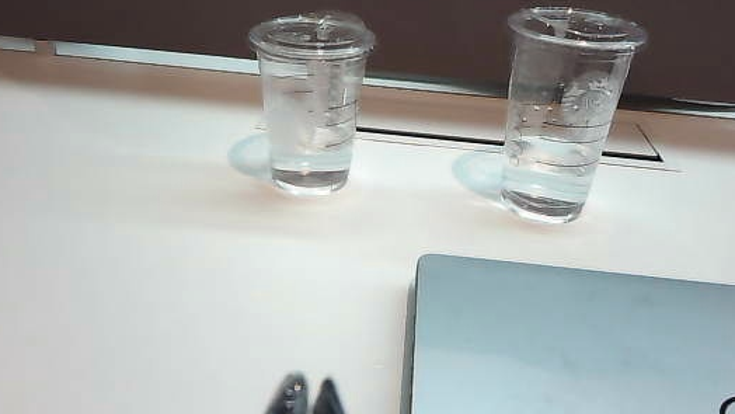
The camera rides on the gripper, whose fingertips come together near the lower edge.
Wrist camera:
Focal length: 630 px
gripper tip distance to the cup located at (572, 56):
0.37 meters.
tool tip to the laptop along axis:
0.16 meters.
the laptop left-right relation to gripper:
Right.
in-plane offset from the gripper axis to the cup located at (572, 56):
Right 0.14 meters, then down 0.07 meters.
